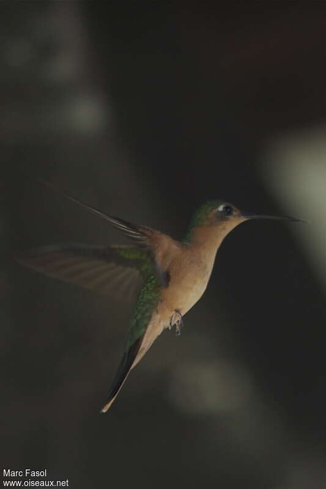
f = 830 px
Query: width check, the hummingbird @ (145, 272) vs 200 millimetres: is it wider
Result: No
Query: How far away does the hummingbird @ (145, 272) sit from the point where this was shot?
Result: 375 millimetres
